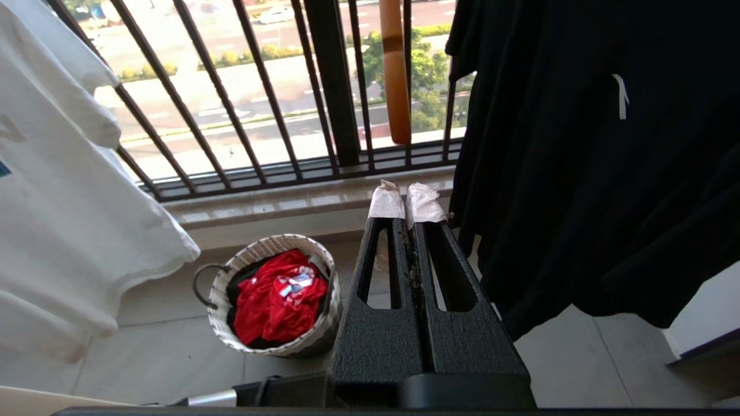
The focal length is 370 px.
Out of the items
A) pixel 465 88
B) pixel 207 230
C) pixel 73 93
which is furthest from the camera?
pixel 207 230

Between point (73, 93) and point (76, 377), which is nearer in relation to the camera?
point (73, 93)

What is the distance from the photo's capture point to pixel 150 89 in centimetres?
104.3

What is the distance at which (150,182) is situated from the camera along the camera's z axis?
1.32 meters

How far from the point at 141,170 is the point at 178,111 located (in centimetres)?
35.7

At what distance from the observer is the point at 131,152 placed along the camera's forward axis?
48.78 inches

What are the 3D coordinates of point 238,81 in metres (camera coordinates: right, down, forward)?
(-0.377, -0.357, 1.043)

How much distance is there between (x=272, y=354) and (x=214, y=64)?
800 mm

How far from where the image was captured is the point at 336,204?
131.7cm

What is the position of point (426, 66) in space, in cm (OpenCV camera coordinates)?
(14.8, -39.3, 102.8)

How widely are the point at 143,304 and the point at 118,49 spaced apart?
91.6cm

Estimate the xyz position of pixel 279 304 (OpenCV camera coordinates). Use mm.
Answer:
(-244, 248, 974)

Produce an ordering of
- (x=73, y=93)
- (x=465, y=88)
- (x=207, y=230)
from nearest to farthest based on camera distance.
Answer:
(x=73, y=93)
(x=465, y=88)
(x=207, y=230)

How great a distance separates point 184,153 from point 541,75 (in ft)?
3.83

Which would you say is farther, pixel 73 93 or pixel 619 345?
pixel 619 345

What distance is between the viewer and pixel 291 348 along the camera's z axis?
3.288 ft

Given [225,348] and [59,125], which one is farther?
[225,348]

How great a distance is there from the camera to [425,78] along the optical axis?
106.5 cm

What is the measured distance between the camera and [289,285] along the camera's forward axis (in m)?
1.02

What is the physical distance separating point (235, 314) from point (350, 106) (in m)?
0.69

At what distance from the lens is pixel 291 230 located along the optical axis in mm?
1461

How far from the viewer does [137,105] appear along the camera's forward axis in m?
1.08

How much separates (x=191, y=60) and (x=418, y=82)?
2.020 ft
